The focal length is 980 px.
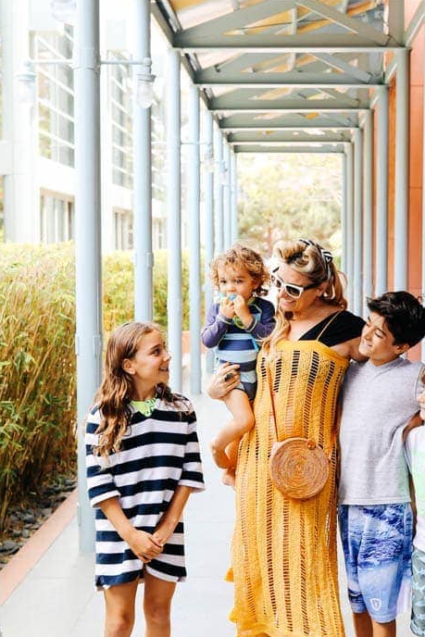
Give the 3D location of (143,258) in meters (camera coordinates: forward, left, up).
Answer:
(6.95, 0.48, 0.42)

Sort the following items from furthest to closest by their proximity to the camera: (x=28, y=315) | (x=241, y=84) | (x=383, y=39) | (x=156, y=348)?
(x=241, y=84) → (x=383, y=39) → (x=28, y=315) → (x=156, y=348)

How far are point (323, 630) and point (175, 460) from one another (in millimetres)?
718

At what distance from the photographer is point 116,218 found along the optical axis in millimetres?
25954

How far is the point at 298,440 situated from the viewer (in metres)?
2.95

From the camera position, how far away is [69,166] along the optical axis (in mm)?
21966

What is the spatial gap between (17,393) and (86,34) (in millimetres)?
2159

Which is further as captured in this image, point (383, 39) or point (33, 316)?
point (383, 39)

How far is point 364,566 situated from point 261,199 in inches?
1557

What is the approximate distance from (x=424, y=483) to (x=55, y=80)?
60.9ft

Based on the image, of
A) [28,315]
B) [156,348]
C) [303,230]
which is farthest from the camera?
[303,230]

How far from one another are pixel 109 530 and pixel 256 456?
0.51 metres

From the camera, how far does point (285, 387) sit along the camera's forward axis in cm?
299

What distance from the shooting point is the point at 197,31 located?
9118 millimetres

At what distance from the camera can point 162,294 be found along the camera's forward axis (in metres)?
15.2

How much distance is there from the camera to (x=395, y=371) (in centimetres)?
297

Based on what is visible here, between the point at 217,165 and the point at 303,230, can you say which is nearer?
the point at 217,165

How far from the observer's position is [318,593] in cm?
308

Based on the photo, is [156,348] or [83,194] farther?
[83,194]

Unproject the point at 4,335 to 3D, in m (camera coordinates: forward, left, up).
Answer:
(5.71, 1.20, -0.10)

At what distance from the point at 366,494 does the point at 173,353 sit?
705 centimetres

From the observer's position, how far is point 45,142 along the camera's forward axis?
19753 millimetres

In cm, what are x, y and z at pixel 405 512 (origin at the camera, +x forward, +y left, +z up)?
(297, -59, -60)
